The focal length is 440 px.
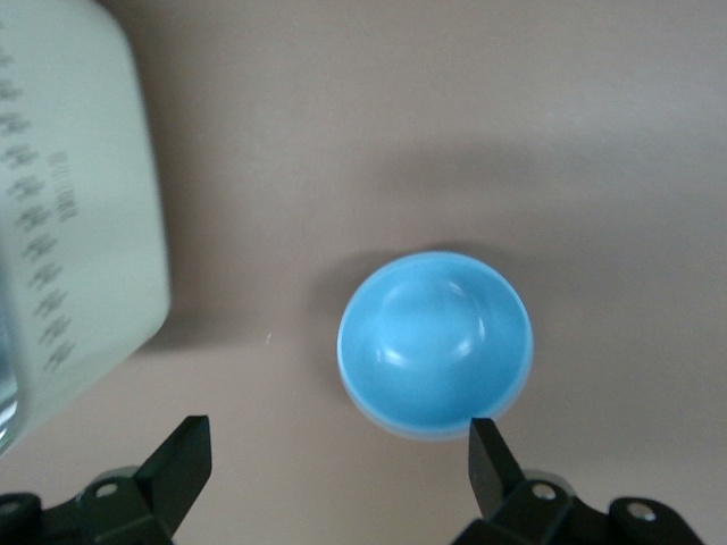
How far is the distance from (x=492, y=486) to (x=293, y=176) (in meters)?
0.26

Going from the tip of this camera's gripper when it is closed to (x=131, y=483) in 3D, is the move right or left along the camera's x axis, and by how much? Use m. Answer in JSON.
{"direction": "left", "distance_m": 0.049}

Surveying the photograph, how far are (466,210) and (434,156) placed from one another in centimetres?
4.8

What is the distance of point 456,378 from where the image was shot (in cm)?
34.6

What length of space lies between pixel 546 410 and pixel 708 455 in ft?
0.51

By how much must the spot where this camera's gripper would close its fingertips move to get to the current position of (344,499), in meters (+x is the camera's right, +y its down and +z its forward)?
(-0.010, 0.138, 0.231)

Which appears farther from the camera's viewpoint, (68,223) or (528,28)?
(528,28)

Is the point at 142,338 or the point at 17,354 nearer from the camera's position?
the point at 17,354

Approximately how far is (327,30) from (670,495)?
48.7 cm

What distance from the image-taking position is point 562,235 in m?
0.34

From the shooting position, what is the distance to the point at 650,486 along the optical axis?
0.39 meters

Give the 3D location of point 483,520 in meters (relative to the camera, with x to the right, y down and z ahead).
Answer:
(0.024, 0.050, 0.089)

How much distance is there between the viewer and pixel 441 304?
33.9 centimetres

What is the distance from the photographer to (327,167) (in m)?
0.33

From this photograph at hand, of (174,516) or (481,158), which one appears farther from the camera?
(481,158)

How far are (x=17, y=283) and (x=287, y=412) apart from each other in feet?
0.77

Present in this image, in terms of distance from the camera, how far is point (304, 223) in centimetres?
33.6

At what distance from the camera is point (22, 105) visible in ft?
0.62

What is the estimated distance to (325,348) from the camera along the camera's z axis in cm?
36.1

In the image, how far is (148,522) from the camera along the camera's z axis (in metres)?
0.09

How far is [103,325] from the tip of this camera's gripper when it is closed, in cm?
16.1

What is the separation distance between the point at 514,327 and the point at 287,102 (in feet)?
0.76

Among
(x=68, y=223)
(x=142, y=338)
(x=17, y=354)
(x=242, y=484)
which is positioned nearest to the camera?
(x=17, y=354)

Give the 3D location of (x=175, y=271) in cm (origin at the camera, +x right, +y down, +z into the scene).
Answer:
(-15.0, -0.4, 34.4)

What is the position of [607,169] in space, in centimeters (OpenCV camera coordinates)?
(18.0, -8.1, 32.8)

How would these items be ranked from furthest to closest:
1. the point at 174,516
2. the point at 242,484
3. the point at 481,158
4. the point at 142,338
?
1. the point at 242,484
2. the point at 481,158
3. the point at 142,338
4. the point at 174,516

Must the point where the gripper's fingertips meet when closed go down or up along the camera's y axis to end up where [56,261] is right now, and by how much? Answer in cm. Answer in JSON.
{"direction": "up", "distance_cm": 7.0}
